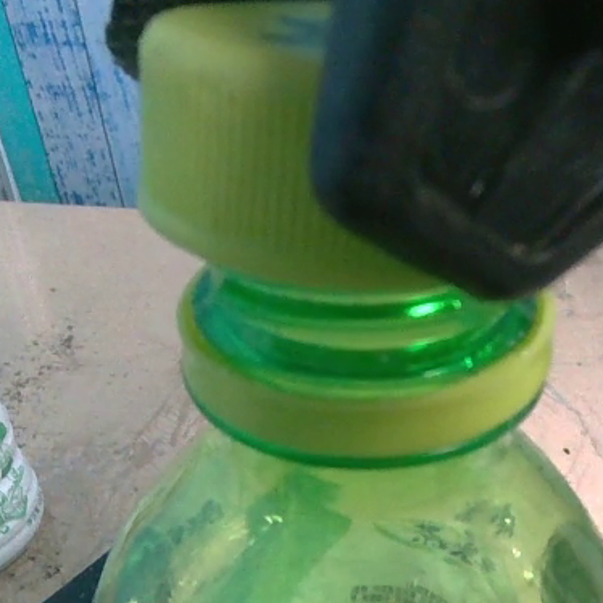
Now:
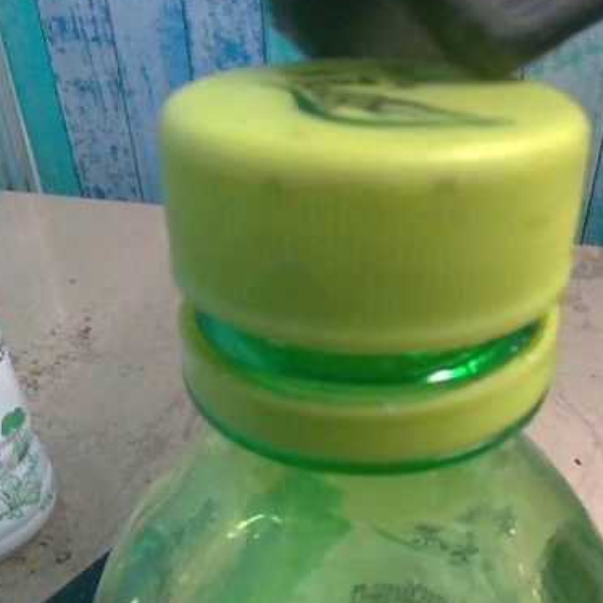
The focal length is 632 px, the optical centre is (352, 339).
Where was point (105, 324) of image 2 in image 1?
[88, 332]
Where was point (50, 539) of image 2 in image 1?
[39, 553]
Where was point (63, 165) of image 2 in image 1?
[40, 171]
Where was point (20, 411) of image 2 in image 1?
[1, 426]
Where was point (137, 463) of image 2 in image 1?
[125, 472]
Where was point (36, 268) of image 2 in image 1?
[15, 278]
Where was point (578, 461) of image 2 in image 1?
[566, 450]
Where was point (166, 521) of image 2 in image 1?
on the gripper
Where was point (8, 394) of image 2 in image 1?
out of view
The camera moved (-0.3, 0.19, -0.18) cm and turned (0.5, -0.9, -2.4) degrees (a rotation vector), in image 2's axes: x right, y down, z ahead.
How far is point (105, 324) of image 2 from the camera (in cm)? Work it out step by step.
Same point in image 1: (88, 332)
Lens distortion: small
With the camera's turn undone = (88, 332) rotated by (-0.5, 0.9, 2.4) degrees = (100, 327)
Shift in x = 100 - 105 = -5 px, too small to triangulate
Estimated depth ≈ 44.4 cm
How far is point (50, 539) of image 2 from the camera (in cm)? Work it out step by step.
Same point in image 1: (39, 553)
Lens distortion: small
With the camera's turn undone = (39, 553) rotated by (-0.5, 0.9, 2.4) degrees = (42, 544)
Shift in x = 42 - 50 = -8 px, too small to triangulate
Estimated depth ≈ 28.5 cm
